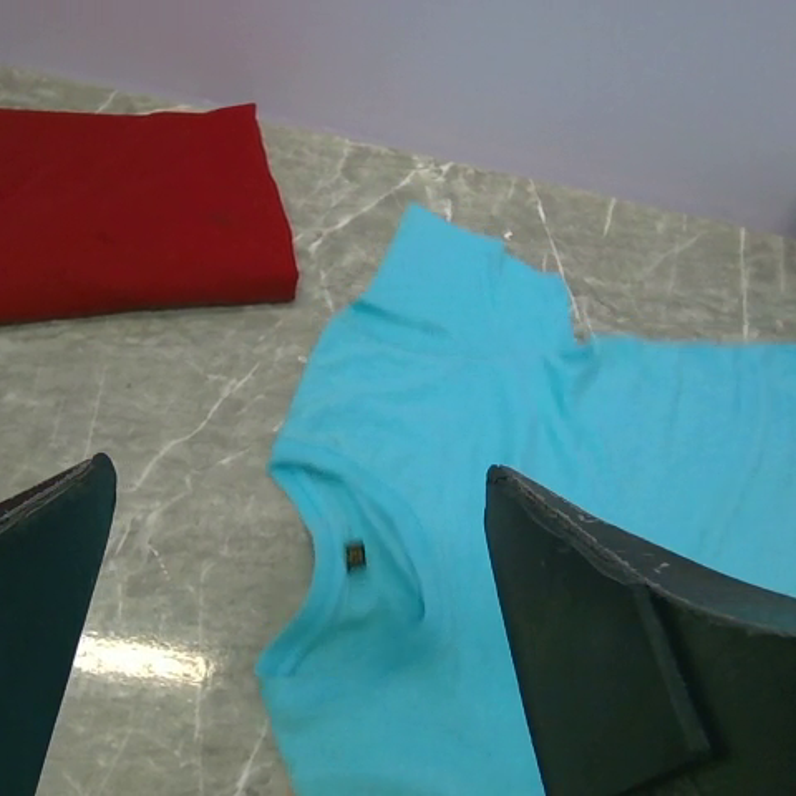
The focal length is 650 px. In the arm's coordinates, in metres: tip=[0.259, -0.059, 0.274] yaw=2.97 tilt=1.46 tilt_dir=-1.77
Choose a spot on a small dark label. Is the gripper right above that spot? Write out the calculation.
Small dark label: pixel (352, 551)
Going straight down, the gripper lands at: (215, 680)
Error right in the image ≈ 0.078 m
Error up in the image ≈ 0.081 m
Image right, in the arm's axes = (cos(yaw), sin(yaw)) = (cos(2.97), sin(2.97)) = (-0.985, 0.171)
Image up, in the arm's axes = (-sin(yaw), cos(yaw)) = (-0.171, -0.985)
Move = error right × image right + error up × image up = 0.078 × (-0.985, 0.171) + 0.081 × (-0.171, -0.985) = (-0.091, -0.066) m
Target = tip + move = (0.259, -0.059) + (-0.091, -0.066) = (0.168, -0.125) m
Length of the move = √((-0.091)² + (-0.066)²) = 0.112 m
Lined up (within 0.02 m)? 0.112 ≥ 0.02, so no
